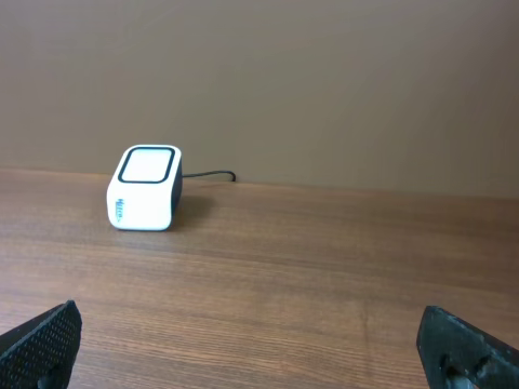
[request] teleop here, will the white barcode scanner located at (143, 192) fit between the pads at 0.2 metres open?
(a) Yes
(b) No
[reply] (a) Yes
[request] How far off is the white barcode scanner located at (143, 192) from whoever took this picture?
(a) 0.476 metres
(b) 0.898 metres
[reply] (a) 0.476 metres
